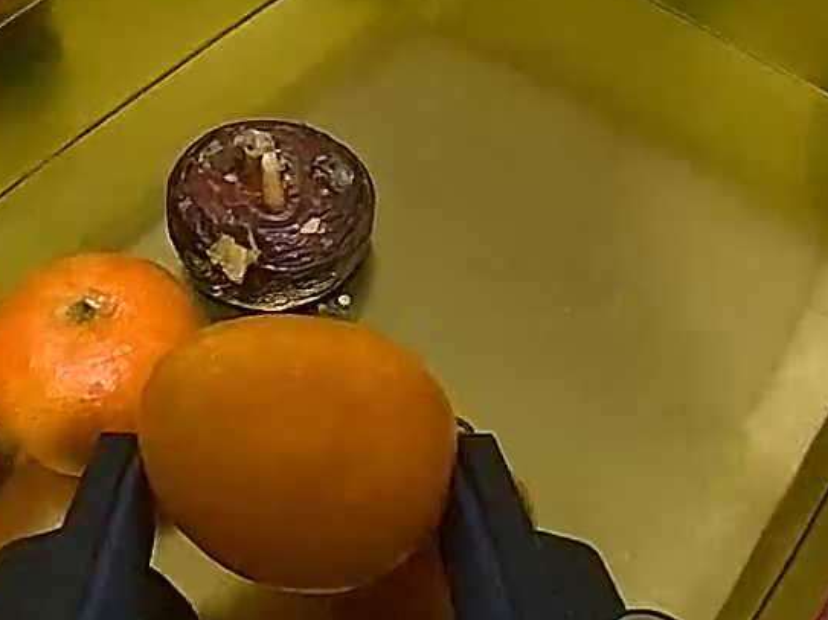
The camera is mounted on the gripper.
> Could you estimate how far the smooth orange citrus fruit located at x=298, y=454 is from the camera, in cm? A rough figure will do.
about 10 cm
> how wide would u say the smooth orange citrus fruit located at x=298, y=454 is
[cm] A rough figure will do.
about 4 cm
